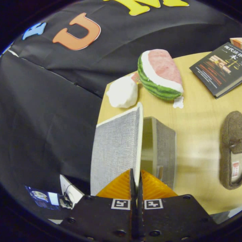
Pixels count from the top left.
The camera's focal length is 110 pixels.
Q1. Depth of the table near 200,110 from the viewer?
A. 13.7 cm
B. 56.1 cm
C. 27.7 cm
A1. C.

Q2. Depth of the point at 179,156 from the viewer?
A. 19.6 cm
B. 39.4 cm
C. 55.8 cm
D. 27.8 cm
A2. D.

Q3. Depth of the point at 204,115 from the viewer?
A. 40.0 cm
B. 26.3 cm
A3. B.

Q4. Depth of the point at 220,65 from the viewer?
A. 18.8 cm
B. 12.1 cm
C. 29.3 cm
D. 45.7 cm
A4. A.

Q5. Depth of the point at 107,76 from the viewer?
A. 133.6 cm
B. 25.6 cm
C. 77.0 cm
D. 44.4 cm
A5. C.

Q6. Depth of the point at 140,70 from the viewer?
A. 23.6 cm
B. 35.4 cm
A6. B.

